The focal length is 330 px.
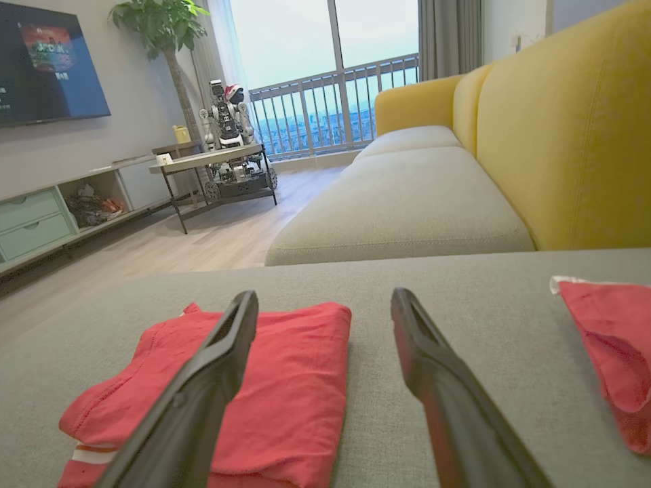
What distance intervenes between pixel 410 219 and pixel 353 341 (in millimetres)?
449

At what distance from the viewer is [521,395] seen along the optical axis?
23.1 cm

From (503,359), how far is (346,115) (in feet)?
13.250

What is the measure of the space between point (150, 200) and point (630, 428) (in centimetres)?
299.3

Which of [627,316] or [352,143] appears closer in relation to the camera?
[627,316]

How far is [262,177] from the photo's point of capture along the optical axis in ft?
10.132

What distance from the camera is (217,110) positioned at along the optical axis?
2945mm

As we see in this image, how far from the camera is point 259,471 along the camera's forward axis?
7.73 inches

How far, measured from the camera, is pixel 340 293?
1.360ft

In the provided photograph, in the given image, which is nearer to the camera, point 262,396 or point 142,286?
point 262,396

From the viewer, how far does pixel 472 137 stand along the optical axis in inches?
63.03

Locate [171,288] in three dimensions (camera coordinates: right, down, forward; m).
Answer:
(-0.252, 0.073, 0.538)

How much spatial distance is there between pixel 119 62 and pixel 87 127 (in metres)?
0.764

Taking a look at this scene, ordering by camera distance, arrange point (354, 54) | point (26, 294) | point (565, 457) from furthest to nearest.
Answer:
point (354, 54)
point (26, 294)
point (565, 457)

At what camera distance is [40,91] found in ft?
7.358

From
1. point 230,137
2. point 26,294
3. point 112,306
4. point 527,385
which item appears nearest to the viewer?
point 527,385

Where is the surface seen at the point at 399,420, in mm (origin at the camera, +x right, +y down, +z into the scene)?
(53, 127, 230)

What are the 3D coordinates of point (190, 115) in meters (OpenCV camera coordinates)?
(-1.377, -1.304, 3.473)

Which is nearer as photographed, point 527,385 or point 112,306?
point 527,385

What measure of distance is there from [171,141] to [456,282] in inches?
141.42

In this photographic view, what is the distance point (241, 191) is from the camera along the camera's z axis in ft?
9.934

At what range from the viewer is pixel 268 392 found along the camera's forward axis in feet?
0.770

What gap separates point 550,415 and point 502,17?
9.388ft
